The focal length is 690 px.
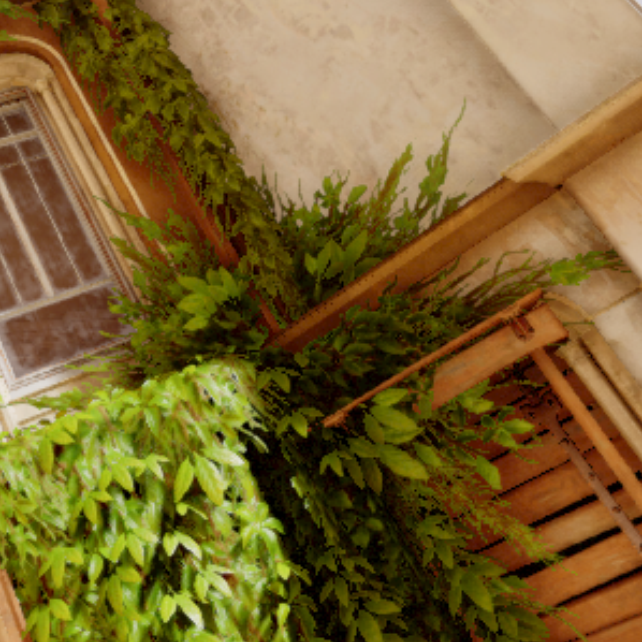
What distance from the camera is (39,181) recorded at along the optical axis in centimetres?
782

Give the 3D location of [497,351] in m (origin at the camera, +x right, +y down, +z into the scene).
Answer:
(0.99, 0.20, 4.32)

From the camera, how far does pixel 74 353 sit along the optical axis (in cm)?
1067

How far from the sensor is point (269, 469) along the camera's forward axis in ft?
14.5

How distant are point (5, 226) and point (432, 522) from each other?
21.2ft

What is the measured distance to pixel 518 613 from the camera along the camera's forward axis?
4137mm

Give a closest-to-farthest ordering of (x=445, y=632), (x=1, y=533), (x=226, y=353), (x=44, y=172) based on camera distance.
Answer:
(x=1, y=533)
(x=445, y=632)
(x=226, y=353)
(x=44, y=172)

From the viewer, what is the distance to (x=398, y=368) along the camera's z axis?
4.46 metres

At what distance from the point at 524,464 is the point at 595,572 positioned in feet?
2.26

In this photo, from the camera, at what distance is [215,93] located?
5.52 m

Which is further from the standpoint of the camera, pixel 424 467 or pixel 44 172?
pixel 44 172

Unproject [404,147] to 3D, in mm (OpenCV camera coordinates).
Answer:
(517, -1167, 4968)

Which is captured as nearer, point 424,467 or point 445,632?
point 445,632

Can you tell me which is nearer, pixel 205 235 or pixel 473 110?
pixel 473 110

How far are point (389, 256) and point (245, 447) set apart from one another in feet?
4.98

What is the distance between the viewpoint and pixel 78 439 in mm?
3985

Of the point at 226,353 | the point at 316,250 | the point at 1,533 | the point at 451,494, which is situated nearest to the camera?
the point at 1,533

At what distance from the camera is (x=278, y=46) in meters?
5.40

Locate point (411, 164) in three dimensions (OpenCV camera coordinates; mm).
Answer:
(557, -1042, 4936)

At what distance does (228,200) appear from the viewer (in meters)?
5.12

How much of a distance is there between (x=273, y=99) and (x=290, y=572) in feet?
11.2

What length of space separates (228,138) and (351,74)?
3.30 feet

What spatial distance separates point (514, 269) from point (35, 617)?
341cm
